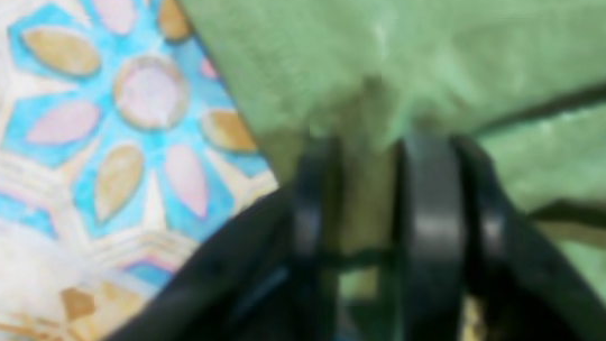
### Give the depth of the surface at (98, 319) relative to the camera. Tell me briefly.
Somewhere near 14.6 centimetres.

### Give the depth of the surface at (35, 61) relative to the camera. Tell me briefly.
Somewhere near 15.3 centimetres.

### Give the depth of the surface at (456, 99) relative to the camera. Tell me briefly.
Somewhere near 13.2 centimetres.

